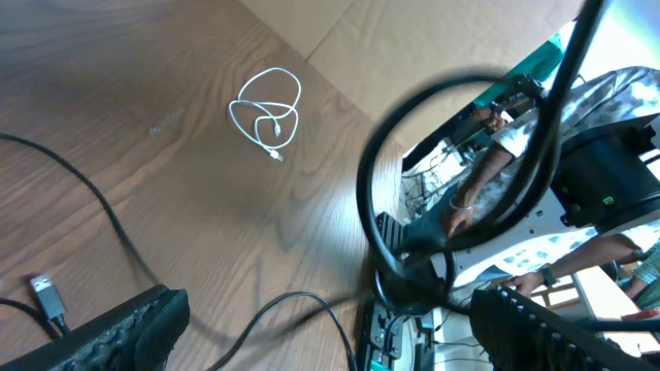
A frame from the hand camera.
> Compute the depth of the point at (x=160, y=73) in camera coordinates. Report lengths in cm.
~55.2 cm.
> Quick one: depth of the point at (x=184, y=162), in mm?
~491 mm.
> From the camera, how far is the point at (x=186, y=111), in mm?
~546 mm.
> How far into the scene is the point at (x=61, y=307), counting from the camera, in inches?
~11.9 in.
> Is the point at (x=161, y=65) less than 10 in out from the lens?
No.
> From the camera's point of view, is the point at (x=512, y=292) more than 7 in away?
No.
